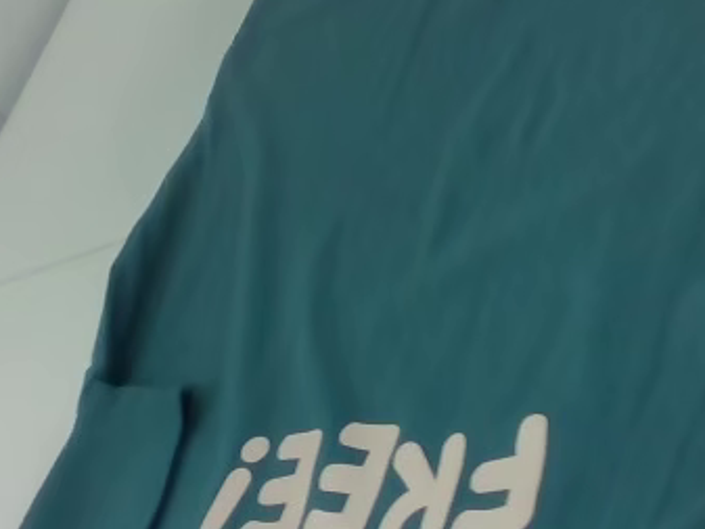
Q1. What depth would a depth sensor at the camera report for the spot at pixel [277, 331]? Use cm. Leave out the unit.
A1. 59.5

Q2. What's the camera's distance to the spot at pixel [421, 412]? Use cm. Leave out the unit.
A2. 48.8

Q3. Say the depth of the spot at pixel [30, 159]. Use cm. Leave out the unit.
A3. 101.5

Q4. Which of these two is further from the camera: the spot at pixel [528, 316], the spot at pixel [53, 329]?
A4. spot at pixel [53, 329]

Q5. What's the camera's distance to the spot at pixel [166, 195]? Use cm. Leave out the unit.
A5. 75.4

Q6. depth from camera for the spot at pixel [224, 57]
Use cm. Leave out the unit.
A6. 83.0

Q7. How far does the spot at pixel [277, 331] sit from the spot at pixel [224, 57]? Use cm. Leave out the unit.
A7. 29.2

